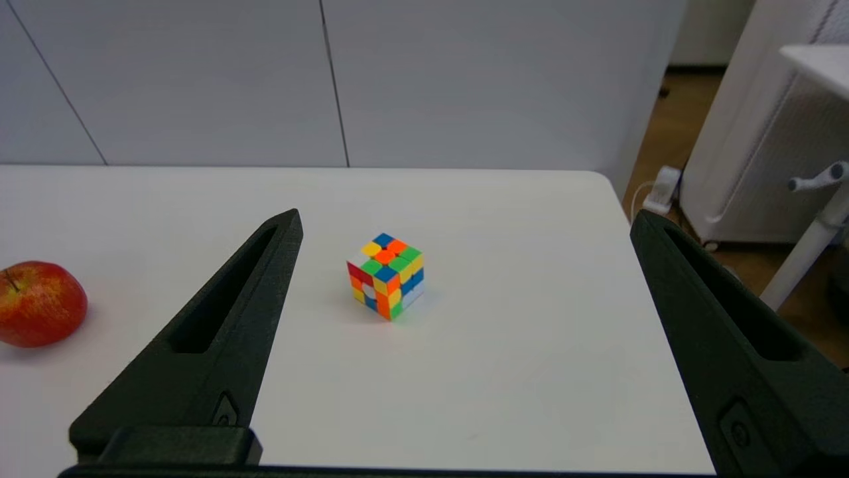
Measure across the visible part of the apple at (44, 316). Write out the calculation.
True span ≈ 8.3 cm
Edge pixels: (44, 261), (44, 346)
Span in pixels = 346 − 261 = 85 px
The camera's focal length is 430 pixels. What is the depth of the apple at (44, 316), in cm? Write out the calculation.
Depth = focal length × true span / span in pixels = 430 × 8.3 / 85 = 42.0 cm
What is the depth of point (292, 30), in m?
0.47
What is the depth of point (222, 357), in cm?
7.9
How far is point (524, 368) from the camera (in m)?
0.38
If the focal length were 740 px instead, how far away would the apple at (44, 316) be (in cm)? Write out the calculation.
Depth = focal length × true span / span in pixels = 740 × 8.3 / 85 = 72.3 cm
